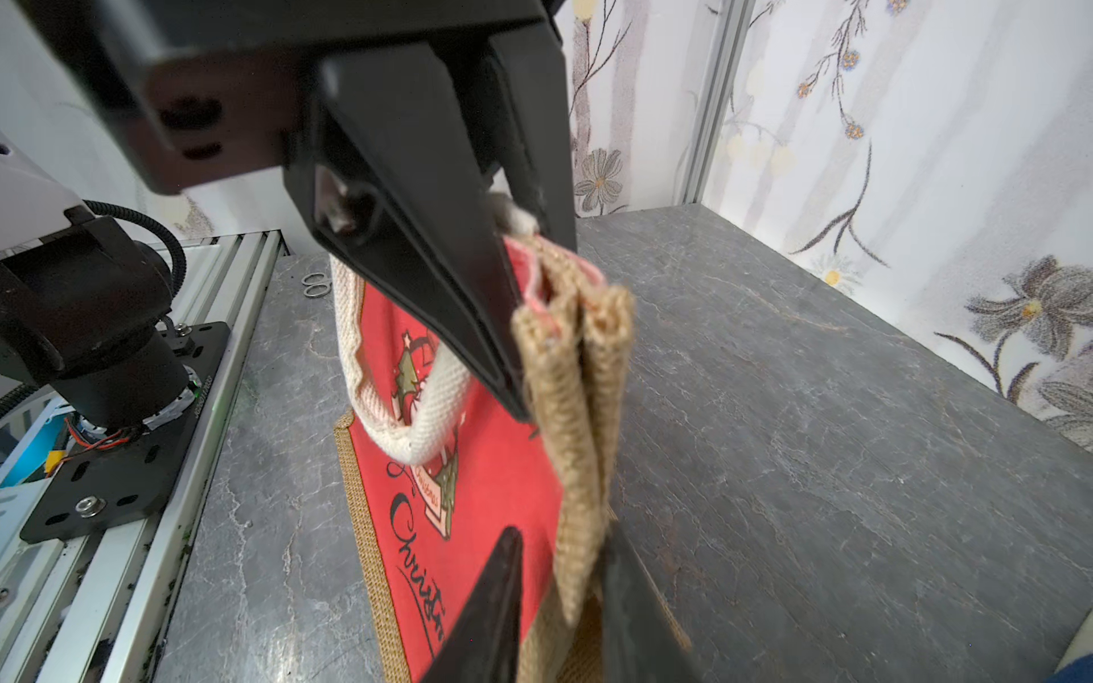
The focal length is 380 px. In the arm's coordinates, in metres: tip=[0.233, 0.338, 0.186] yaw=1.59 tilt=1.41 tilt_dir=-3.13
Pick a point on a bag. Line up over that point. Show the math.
Bag: at (438, 522)
Where the gripper would land: (557, 551)
Error right in the picture ≈ -0.047 m
Error up in the picture ≈ 0.040 m
Picture right, in the arm's axes = (cos(yaw), sin(yaw)) = (cos(1.59), sin(1.59)) = (-0.019, 1.000)
Picture up, in the arm's axes = (-sin(yaw), cos(yaw)) = (-1.000, -0.019)
Move = error right × picture right + error up × picture up = -0.047 × (-0.019, 1.000) + 0.040 × (-1.000, -0.019) = (-0.039, -0.048) m
Target = tip + move = (0.233, 0.338) + (-0.039, -0.048) = (0.194, 0.290) m
Length of the move = √((-0.039)² + (-0.048)²) = 0.062 m
Lined up before the move (within 0.02 m)? 0.062 ≥ 0.02, so no
